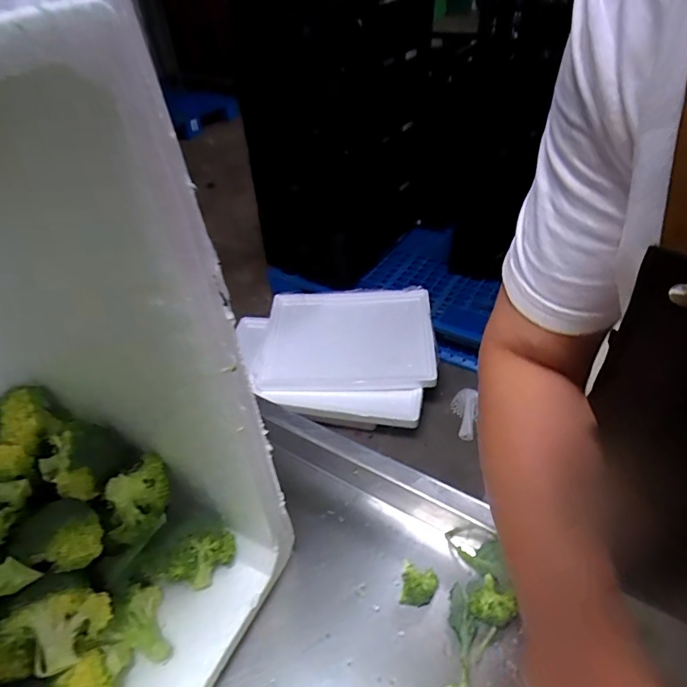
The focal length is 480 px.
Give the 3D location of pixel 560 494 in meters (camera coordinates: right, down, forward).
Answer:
(0.125, 0.087, 0.278)

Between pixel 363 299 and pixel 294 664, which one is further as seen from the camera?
pixel 363 299

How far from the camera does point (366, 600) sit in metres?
0.400

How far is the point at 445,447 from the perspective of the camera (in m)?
1.419

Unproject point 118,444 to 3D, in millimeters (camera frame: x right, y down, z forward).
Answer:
(-176, 79, 378)

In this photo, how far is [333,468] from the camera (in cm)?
48.3

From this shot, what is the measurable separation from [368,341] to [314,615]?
124.8 centimetres

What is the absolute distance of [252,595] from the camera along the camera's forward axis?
0.379 metres

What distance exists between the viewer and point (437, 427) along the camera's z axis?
1.479 meters

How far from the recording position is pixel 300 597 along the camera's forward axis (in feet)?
1.322

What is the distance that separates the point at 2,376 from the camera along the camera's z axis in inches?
15.22

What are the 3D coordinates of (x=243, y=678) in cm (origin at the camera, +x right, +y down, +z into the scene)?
(-7.5, 25.1, 36.3)

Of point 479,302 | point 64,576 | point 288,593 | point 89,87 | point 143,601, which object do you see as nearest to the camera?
point 89,87

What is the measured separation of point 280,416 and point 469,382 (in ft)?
3.901

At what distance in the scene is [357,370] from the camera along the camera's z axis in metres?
1.529

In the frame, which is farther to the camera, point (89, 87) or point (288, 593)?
point (288, 593)

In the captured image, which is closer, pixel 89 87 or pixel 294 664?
pixel 89 87

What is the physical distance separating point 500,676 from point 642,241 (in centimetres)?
32.3

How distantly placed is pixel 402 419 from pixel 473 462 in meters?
0.234

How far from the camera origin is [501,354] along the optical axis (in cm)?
33.1

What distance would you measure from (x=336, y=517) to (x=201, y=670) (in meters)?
0.167

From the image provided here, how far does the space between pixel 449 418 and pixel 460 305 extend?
0.428 meters

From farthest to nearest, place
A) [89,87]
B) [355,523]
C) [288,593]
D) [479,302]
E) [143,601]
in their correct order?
[479,302], [355,523], [288,593], [143,601], [89,87]
